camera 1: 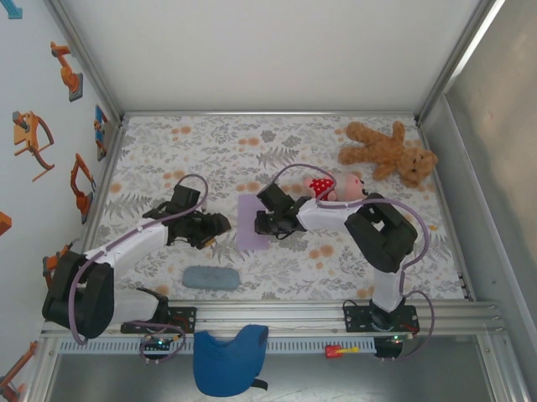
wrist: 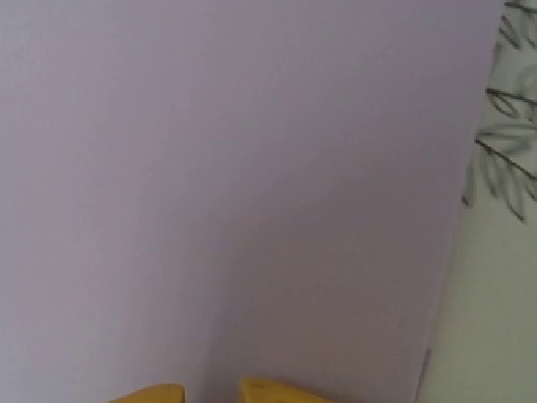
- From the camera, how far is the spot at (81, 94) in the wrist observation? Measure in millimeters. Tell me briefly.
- Roughly 97 mm.
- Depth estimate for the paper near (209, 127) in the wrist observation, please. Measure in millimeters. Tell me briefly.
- Roughly 89 mm from the viewpoint.
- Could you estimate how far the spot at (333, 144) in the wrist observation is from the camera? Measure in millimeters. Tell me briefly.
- Its depth is about 84 mm.
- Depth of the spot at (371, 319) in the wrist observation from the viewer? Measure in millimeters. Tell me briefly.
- The depth is 85 mm.
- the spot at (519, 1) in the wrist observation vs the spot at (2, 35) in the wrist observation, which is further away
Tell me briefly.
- The spot at (2, 35) in the wrist observation sits farther back.
